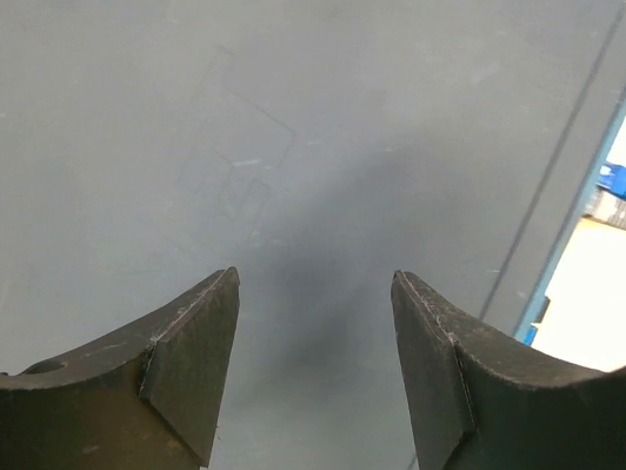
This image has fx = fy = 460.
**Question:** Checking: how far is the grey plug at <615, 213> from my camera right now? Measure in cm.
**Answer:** 19.7

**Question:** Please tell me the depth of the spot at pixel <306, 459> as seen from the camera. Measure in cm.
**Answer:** 19.8

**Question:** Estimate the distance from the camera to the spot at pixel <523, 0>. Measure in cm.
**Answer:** 18.8

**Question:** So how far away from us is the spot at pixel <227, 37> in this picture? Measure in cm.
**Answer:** 19.9

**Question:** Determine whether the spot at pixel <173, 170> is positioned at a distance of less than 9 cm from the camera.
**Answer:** No.

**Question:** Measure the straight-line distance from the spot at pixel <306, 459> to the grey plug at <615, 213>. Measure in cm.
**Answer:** 17.3

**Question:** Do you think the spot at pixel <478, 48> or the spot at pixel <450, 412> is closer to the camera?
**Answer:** spot at pixel <450, 412>

